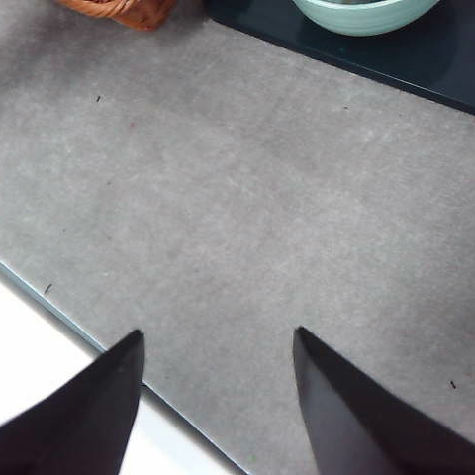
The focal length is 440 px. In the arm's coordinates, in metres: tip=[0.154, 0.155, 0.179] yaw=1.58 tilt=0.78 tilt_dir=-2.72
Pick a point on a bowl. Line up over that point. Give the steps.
Bowl: pixel (361, 15)
Going straight down, the gripper lands at: (313, 368)
Offset right in the picture ≈ 0.048 m
Offset up in the picture ≈ 0.189 m
Picture right, in the arm's axes = (cos(yaw), sin(yaw)) = (cos(1.58), sin(1.58)) = (-0.009, 1.000)
Picture up, in the arm's axes = (-sin(yaw), cos(yaw)) = (-1.000, -0.009)
Move = offset right × picture right + offset up × picture up = 0.048 × (-0.009, 1.000) + 0.189 × (-1.000, -0.009) = (-0.189, 0.046) m
Target = tip + move = (0.154, 0.155) + (-0.189, 0.046) = (-0.035, 0.201) m
Length of the move = √((-0.189)² + 0.046²) = 0.195 m
Lined up to begin with (within 0.02 m)? 0.195 ≥ 0.02, so no
